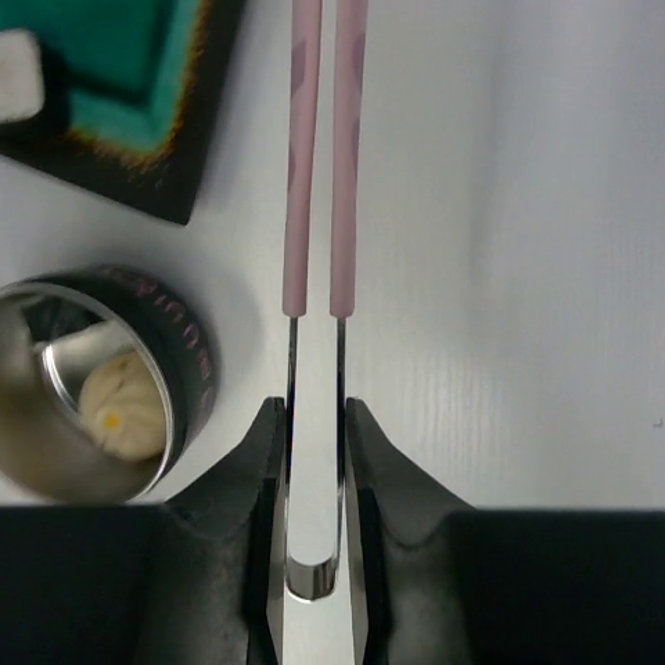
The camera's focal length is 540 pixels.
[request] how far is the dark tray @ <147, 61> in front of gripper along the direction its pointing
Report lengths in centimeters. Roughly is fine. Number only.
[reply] 18
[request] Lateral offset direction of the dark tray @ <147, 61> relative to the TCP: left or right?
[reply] left
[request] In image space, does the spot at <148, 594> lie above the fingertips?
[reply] no
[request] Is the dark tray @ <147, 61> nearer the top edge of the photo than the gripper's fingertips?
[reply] yes
